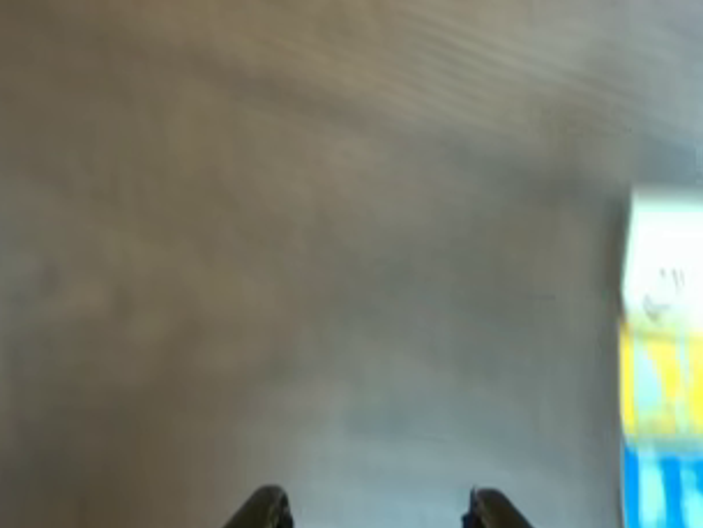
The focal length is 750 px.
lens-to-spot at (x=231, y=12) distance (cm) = 25
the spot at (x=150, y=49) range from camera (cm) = 26
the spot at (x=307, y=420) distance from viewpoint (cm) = 26
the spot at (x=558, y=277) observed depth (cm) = 23
